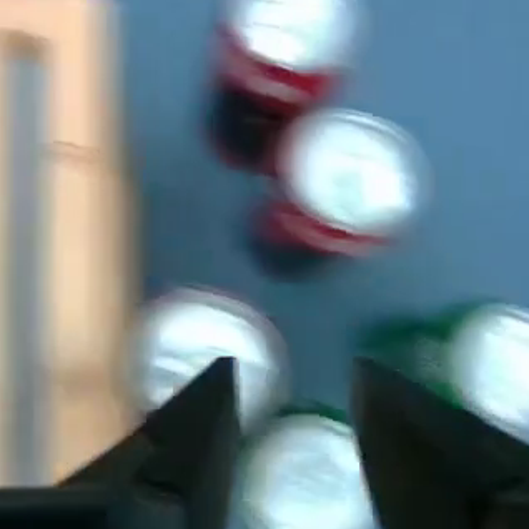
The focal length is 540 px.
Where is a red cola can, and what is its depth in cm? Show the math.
Position in the image: (351, 193)
Endpoints: (325, 257), (373, 117)
Span in the image = √((373 − 325)² + (257 − 117)²) = 148 px
Real span ≈ 6.4 cm
Depth = focal length × real span / span in the image = 540 × 6.4 / 148 = 23.4 cm
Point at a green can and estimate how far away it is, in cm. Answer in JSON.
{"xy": [493, 355], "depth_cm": 22.6}
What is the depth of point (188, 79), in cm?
35.2
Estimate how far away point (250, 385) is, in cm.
21.1
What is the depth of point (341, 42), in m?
0.238
